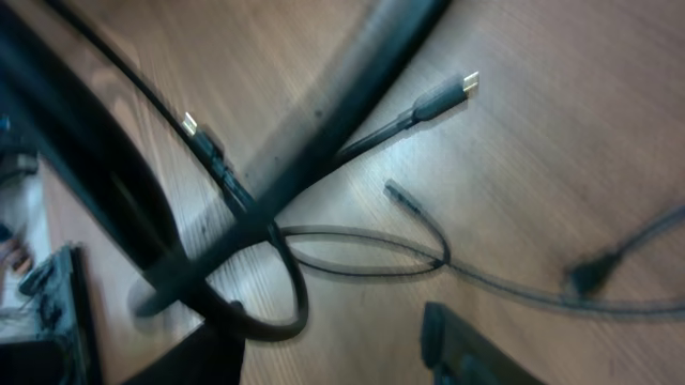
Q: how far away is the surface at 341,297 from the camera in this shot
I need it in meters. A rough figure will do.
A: 0.32
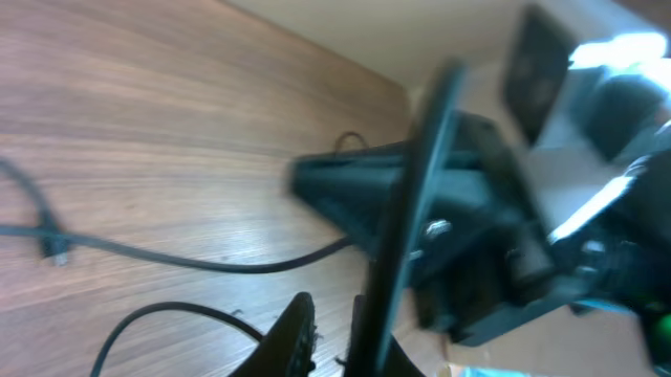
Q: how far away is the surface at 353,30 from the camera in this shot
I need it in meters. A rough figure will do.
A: 0.65
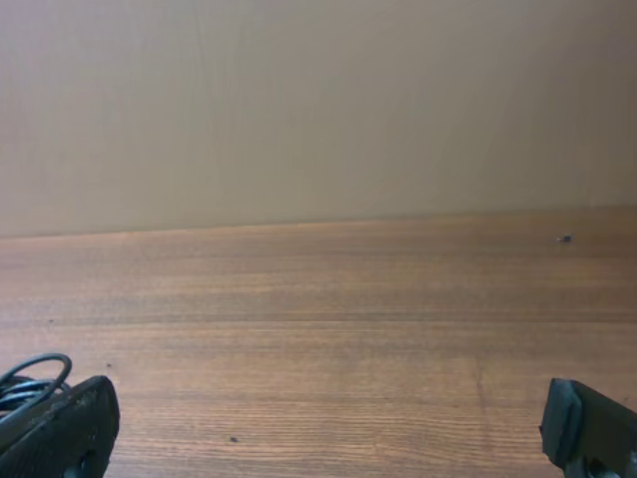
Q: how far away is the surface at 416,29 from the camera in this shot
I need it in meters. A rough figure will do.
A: 0.52
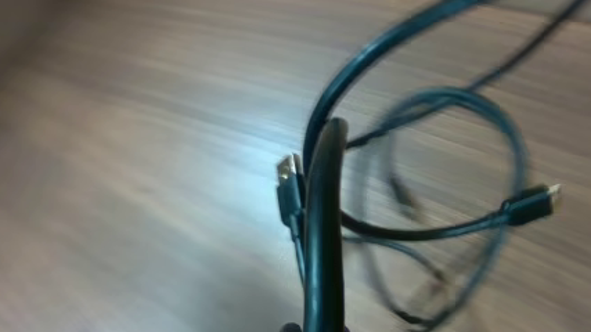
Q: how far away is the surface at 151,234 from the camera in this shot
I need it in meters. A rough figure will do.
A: 0.55
